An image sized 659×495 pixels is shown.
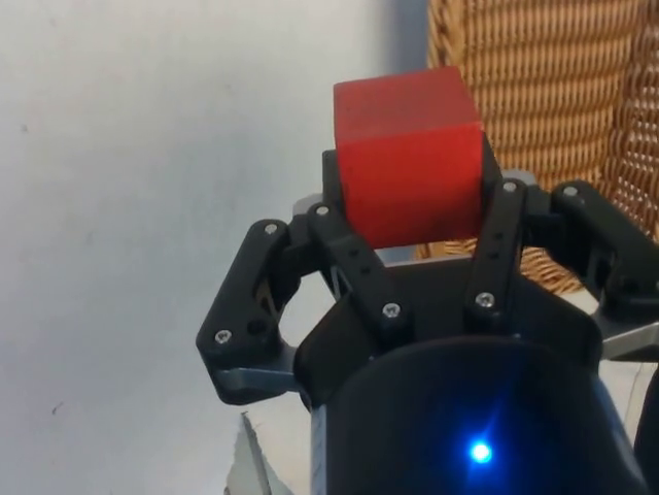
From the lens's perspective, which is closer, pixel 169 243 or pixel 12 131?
pixel 12 131

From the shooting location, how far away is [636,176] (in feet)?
1.512

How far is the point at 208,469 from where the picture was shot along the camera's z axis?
60.6 cm

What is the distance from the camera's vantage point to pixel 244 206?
448 millimetres

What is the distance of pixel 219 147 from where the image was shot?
16.48 inches

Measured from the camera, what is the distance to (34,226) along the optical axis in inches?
16.69

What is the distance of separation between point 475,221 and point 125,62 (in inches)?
10.53

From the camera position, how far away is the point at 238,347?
0.144 metres

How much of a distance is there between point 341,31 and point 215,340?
295 millimetres

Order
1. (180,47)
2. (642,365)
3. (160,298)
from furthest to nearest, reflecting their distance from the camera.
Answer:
(642,365) > (160,298) > (180,47)

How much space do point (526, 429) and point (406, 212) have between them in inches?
3.87

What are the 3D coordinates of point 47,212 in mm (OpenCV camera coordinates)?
(-189, -30, 420)

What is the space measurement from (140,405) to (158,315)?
3.96 inches

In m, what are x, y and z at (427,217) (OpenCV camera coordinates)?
(0.030, -0.013, 0.195)

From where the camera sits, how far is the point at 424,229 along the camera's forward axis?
19.8 cm

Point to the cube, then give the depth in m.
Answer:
(410, 155), 0.182 m

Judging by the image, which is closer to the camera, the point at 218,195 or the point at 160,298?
the point at 218,195

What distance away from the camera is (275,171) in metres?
0.437
